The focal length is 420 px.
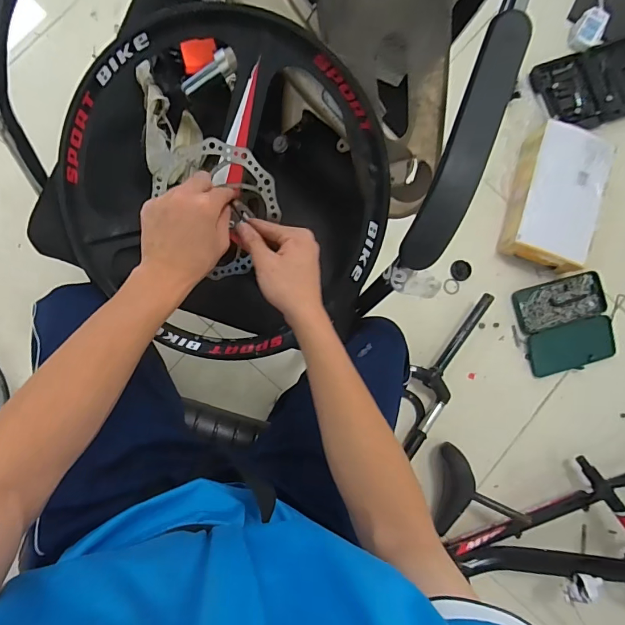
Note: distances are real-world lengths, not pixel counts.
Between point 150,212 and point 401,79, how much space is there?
1.105ft

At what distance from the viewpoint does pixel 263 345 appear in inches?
23.59

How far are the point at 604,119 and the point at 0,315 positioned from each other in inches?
65.23

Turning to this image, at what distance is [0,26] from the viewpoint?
394mm

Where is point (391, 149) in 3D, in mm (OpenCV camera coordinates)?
(94, -200, 564)

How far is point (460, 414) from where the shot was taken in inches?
45.62

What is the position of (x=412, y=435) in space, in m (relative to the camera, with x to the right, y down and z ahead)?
(0.250, 0.324, 1.086)

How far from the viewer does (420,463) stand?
3.796ft

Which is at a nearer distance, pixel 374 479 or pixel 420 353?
pixel 374 479

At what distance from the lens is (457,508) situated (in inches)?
40.95

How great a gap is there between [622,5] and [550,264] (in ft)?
2.498

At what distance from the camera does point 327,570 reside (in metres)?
0.286

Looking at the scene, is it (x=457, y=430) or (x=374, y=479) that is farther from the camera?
(x=457, y=430)

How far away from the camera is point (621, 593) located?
122.4cm

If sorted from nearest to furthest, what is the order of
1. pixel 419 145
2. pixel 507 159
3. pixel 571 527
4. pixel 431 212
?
pixel 431 212 < pixel 419 145 < pixel 571 527 < pixel 507 159

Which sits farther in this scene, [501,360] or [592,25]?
[592,25]

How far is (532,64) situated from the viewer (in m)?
1.310

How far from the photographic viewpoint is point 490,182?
133.3 cm

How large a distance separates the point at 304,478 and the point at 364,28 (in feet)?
1.820

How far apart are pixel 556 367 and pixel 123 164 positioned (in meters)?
1.178

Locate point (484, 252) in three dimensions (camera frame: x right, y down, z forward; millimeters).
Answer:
(445, -149, 1197)

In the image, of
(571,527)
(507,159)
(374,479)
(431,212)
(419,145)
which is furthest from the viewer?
(507,159)

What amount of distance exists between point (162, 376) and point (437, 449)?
780mm
